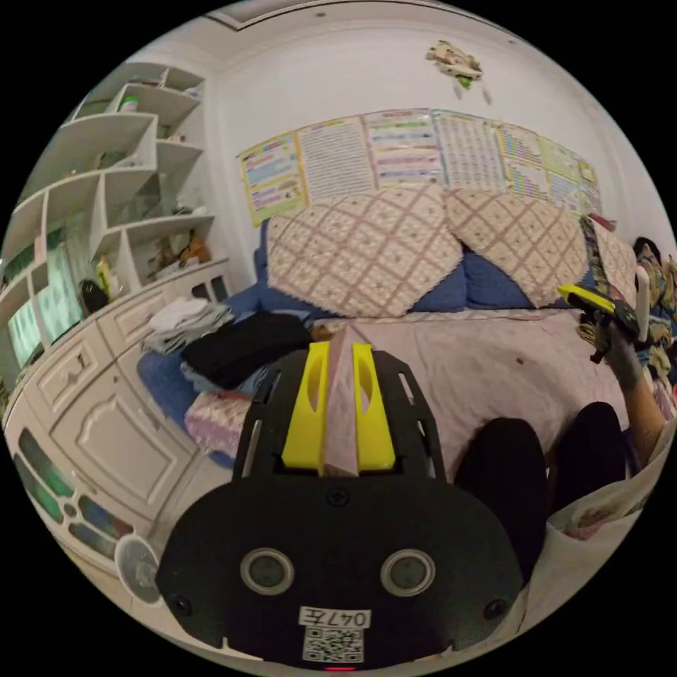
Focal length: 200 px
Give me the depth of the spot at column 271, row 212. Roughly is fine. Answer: Looks like 7 ft.
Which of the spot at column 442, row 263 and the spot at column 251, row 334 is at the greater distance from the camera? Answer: It's the spot at column 442, row 263.
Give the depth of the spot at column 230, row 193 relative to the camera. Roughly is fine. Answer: The depth is 7 ft.
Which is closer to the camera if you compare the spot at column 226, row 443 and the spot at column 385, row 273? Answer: The spot at column 226, row 443.
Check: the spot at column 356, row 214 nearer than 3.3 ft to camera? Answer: no
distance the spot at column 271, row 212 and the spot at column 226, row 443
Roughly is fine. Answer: 8 ft or so.
